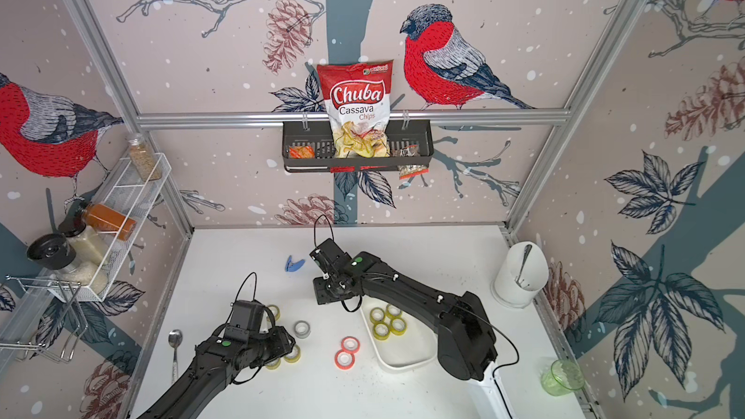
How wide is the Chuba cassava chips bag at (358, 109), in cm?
16.1
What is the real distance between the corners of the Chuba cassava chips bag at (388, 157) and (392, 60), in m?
0.226
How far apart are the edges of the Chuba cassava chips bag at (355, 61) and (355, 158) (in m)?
0.223
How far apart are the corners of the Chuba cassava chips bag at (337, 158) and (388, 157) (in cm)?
13.6
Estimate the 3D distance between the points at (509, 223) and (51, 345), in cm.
137.7
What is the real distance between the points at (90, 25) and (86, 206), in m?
0.411
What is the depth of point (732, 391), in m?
0.587
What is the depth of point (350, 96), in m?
0.814
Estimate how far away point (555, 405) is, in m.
0.835
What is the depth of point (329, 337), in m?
0.952
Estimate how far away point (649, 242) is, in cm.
72.7
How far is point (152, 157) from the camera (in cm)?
88.1
